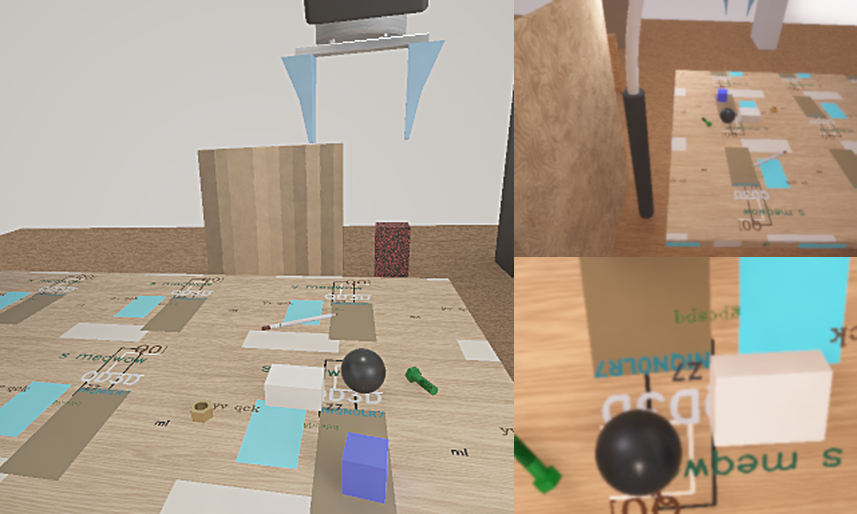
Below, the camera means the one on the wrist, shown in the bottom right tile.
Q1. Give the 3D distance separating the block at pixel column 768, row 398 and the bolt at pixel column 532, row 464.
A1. ~0.163 meters

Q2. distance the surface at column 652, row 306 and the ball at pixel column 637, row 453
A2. ~0.090 meters

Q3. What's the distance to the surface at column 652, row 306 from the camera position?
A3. ~0.414 meters

